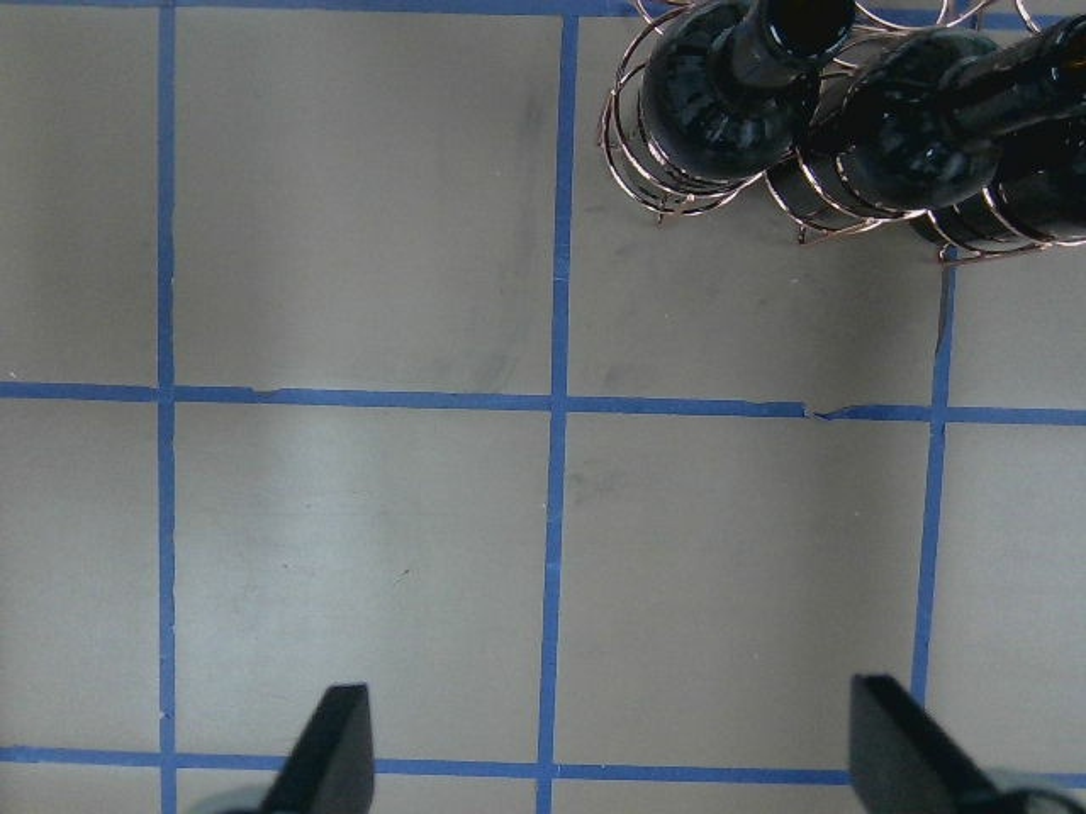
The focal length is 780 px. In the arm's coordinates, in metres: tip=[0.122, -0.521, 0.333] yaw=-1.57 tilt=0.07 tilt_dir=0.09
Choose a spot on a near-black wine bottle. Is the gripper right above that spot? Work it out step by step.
Near-black wine bottle: pixel (730, 85)
Where the gripper would land: (571, 486)
Error right in the image ≈ 0.055 m
Error up in the image ≈ 0.170 m
Image right, in the arm's axes = (cos(yaw), sin(yaw)) = (cos(-1.57), sin(-1.57)) = (0.001, -1.000)
Image up, in the arm's axes = (-sin(yaw), cos(yaw)) = (1.000, 0.001)
Move = error right × image right + error up × image up = 0.055 × (0.001, -1.000) + 0.170 × (1.000, 0.001) = (0.170, -0.055) m
New position = tip + move = (0.122, -0.521) + (0.170, -0.055) = (0.292, -0.576) m
Distance to move = √(0.170² + (-0.055)²) = 0.179 m
Lined up (within 0.02 m)? 0.179 ≥ 0.02, so no
